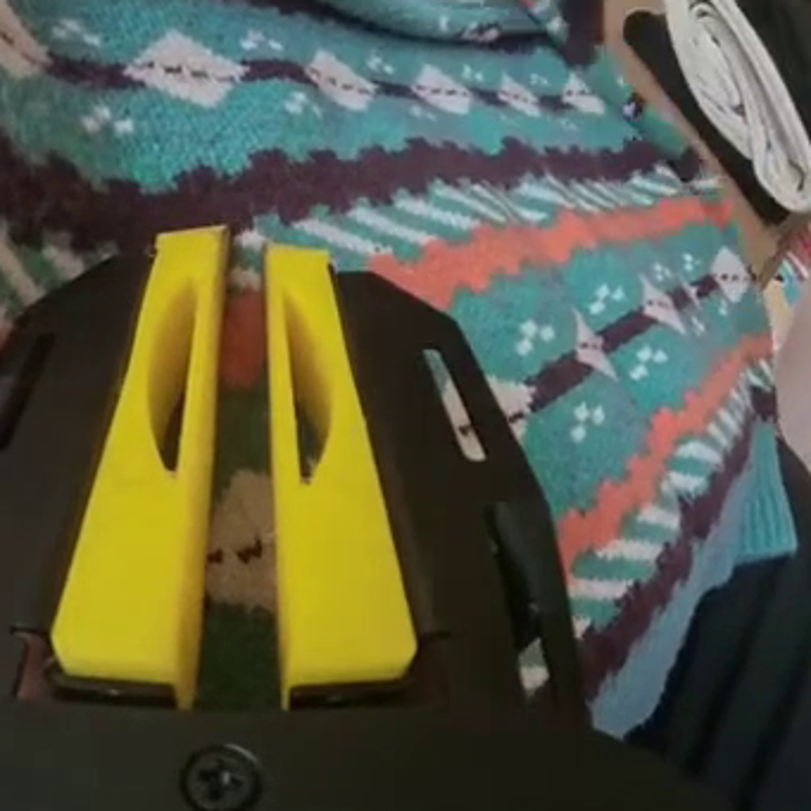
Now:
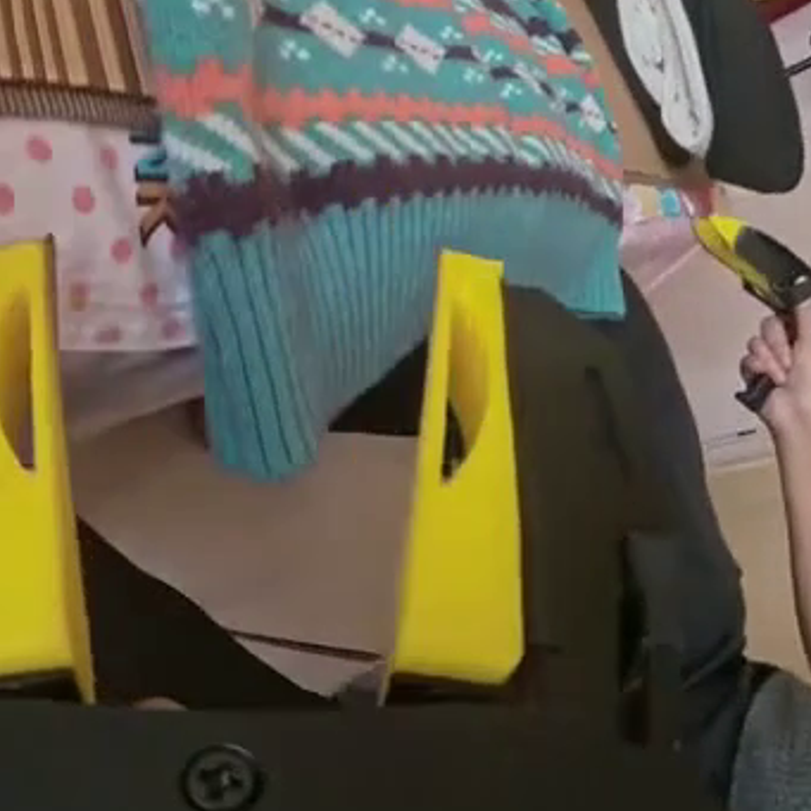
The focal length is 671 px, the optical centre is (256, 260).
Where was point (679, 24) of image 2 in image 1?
[755, 57]
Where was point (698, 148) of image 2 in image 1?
[806, 205]
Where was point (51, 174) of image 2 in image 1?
out of view
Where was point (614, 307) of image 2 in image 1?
[787, 545]
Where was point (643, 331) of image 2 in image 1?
out of view
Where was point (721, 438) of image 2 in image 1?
out of view
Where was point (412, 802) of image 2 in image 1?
on the gripper
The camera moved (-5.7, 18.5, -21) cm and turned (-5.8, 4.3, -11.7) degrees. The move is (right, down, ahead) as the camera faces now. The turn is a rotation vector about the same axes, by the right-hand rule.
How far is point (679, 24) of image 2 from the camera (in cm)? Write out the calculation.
Match in image 1: (755, 57)
Lens distortion: too large to triangulate
Depth ≈ 92.3 cm
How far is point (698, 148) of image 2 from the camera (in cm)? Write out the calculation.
Match in image 1: (806, 205)
Lens distortion: too large to triangulate
Depth ≈ 93.1 cm
